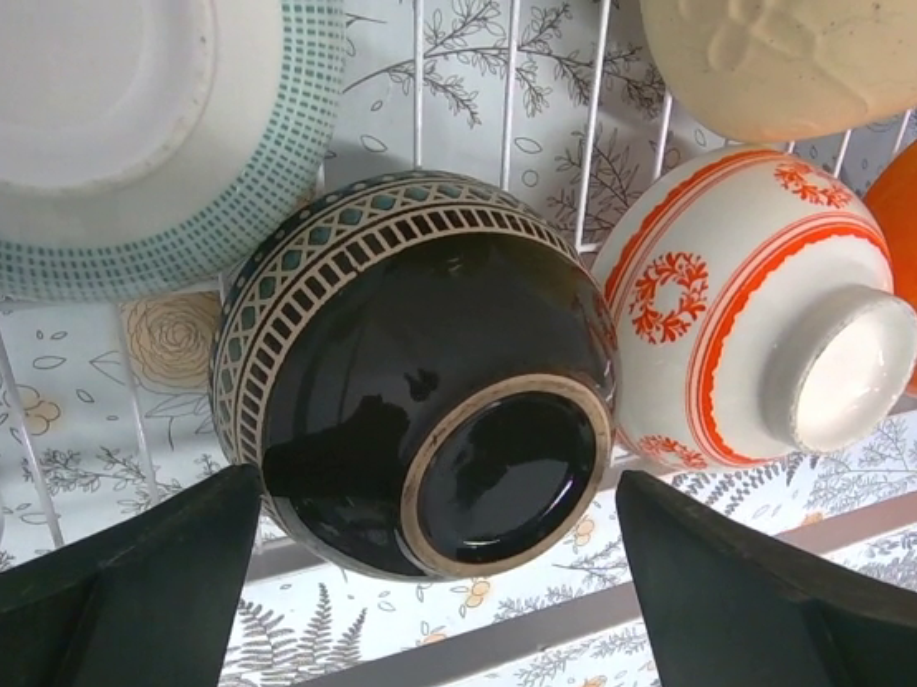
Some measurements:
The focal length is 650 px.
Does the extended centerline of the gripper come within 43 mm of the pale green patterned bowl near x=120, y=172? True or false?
false
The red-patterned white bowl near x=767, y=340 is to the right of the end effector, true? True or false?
true
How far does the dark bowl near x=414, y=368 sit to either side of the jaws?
For the dark bowl near x=414, y=368: 5 mm to the left.
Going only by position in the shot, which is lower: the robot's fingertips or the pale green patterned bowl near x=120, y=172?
In the shot, the robot's fingertips appear lower than the pale green patterned bowl near x=120, y=172.
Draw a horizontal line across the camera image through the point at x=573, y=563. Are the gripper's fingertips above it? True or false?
True.
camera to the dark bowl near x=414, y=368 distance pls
Depth: 130 mm.
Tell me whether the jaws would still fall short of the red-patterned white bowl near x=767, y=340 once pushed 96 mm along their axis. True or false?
false
